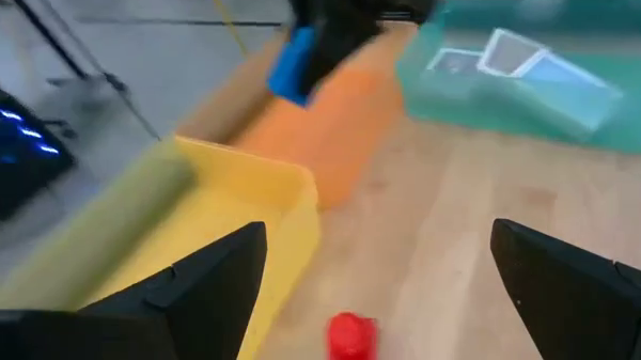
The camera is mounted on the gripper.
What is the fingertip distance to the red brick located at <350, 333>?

I'd put it at 11.1 cm.

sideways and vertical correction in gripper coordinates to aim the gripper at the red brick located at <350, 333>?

It's 0.7 cm left and 9.6 cm down.

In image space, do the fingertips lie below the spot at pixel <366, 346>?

No.

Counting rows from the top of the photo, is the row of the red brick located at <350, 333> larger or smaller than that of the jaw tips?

The row number is larger for the red brick located at <350, 333>.

